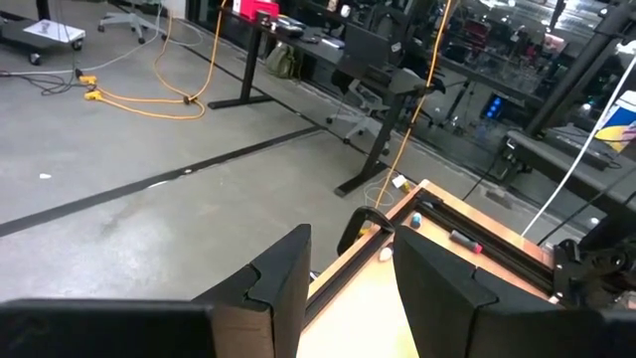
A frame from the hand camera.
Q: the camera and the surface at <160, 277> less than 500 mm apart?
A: No
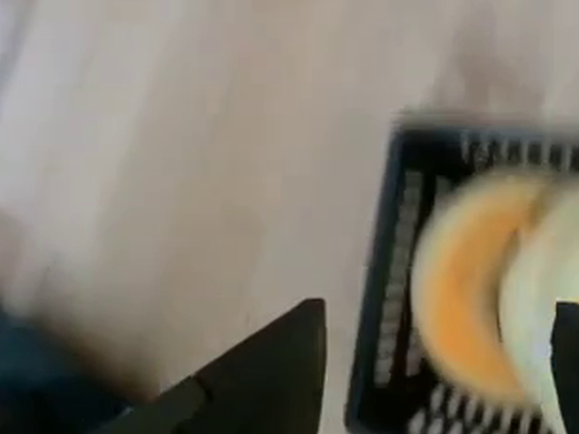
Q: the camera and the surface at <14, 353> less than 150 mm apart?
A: No
